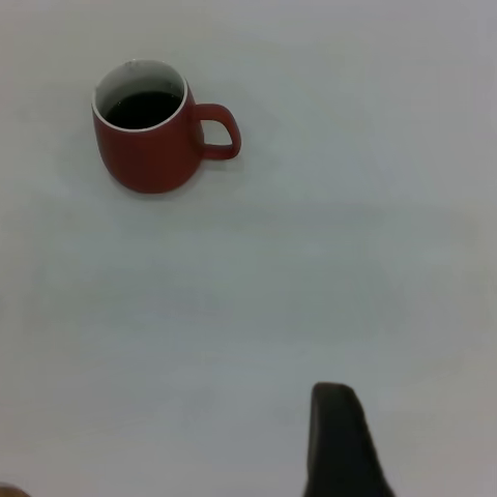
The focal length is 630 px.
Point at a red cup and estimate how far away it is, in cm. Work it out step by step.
Location: (153, 159)
Opposite edges: (126, 62), (189, 178)
Span in pixels = √((189 - 126)² + (178 - 62)²) = 132 px
True span ≈ 11.1 cm
Depth = focal length · true span / span in pixels = 630 · 11.1 / 132 = 53.0 cm
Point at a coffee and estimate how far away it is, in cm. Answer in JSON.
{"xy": [140, 111], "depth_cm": 55.4}
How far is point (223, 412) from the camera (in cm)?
47.2
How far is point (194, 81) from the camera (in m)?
0.634
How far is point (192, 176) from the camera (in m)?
0.574
